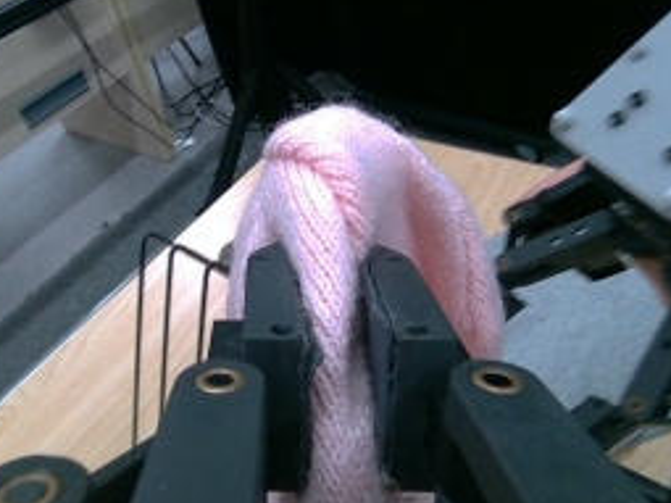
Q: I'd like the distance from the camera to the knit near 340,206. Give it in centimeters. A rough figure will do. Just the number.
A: 11
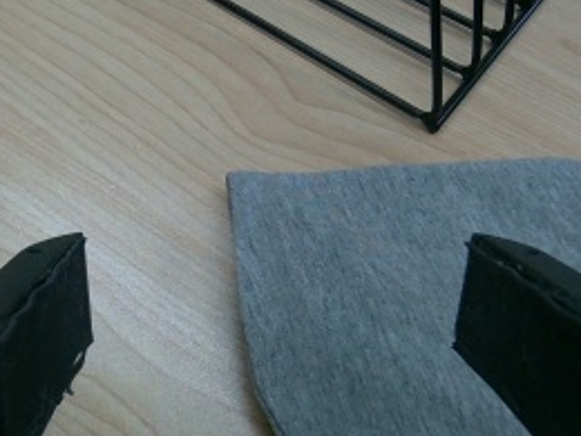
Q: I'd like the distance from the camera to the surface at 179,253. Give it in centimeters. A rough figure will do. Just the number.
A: 15
